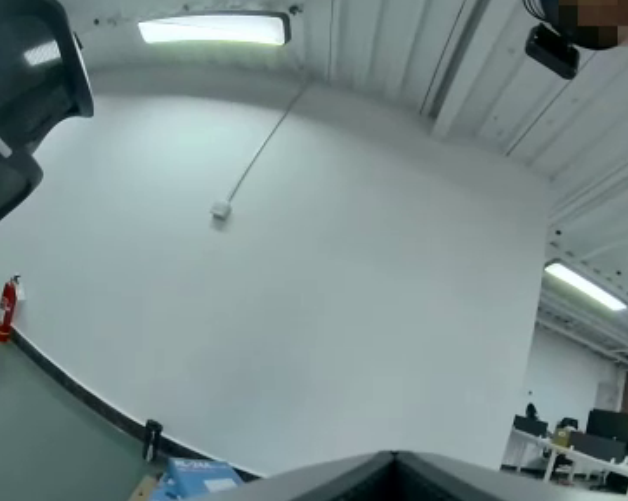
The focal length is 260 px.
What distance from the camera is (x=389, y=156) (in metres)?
1.572

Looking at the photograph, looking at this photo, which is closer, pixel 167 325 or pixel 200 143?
pixel 167 325

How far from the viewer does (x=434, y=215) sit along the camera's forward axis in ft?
4.580

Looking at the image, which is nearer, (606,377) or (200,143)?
(200,143)

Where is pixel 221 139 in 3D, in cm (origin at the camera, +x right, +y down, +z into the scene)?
(-60.1, -70.9, 174.1)

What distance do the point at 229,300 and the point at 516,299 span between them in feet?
5.100

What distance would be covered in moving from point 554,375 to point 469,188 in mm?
4032

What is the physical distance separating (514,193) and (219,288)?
1.865m

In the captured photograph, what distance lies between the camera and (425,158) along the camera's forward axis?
1.556 metres

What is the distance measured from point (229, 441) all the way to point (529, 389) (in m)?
4.349

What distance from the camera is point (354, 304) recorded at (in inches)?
49.11

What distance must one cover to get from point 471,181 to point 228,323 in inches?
63.44

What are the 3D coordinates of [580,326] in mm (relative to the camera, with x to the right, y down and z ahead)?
(4342, 1015, 2750)

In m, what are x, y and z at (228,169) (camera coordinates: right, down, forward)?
(-0.511, -0.485, 1.638)

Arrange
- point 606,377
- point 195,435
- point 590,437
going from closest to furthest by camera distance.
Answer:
1. point 195,435
2. point 590,437
3. point 606,377

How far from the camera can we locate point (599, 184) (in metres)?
1.245

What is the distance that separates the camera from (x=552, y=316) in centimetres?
300.5

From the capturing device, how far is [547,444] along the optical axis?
1.689 metres

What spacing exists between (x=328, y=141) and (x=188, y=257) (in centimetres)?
102.8

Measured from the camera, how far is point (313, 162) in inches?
62.72

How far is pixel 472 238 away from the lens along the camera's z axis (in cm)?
132.8

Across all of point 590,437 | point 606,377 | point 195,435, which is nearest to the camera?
point 195,435

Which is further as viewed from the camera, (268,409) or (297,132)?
(297,132)
